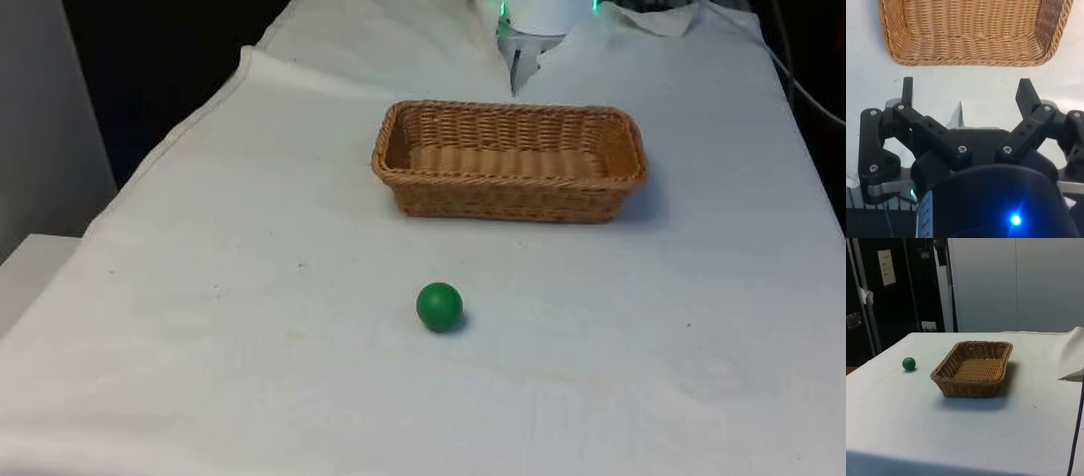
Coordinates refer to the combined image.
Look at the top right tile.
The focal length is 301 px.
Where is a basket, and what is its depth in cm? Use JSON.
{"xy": [972, 32], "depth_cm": 55.7}
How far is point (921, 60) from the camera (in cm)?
55.8
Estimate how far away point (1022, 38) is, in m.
0.56
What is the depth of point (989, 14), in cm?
53.0
